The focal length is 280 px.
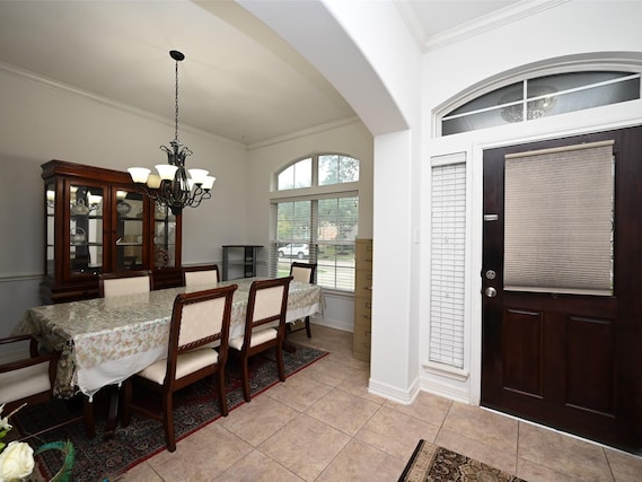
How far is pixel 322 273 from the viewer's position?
447 centimetres

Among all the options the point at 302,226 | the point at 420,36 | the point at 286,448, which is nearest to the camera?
the point at 286,448

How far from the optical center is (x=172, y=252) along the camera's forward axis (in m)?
4.00

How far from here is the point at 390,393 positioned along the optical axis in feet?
7.83

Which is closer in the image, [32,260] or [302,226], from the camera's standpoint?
[32,260]

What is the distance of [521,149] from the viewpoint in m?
2.08

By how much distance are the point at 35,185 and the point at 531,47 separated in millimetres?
4935

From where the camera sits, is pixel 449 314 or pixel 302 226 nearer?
pixel 449 314

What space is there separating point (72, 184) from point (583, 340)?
15.7 feet

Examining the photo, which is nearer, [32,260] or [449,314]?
[449,314]

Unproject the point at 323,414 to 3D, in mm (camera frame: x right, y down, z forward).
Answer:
(23, 1335, 2171)

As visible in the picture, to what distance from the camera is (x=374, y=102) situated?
2.03 meters

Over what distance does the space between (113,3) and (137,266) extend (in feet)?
8.75

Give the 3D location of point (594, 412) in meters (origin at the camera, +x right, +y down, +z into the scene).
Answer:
(1.86, 1.17, 1.85)

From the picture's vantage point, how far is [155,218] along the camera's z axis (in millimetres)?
3785

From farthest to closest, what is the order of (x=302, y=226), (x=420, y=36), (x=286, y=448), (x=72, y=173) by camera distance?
(x=302, y=226) → (x=72, y=173) → (x=420, y=36) → (x=286, y=448)

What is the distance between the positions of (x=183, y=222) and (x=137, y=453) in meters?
3.26

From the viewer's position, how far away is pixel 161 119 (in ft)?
13.7

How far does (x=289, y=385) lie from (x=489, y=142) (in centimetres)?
269

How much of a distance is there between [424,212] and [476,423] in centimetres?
169

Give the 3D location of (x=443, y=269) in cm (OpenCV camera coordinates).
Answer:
(109, 25, 246)

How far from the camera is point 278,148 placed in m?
4.94

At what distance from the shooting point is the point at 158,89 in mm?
3406
